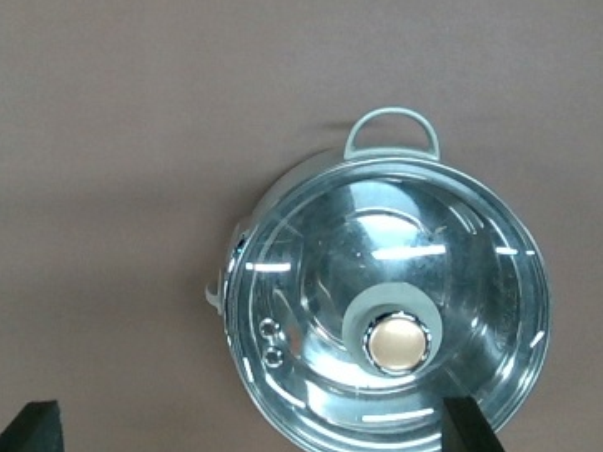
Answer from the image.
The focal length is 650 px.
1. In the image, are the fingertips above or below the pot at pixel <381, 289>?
below
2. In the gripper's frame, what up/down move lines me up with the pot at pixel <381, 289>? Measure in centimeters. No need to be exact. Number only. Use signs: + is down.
5
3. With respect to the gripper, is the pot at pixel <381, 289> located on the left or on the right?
right
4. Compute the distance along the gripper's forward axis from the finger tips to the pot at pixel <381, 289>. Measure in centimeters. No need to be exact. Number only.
28
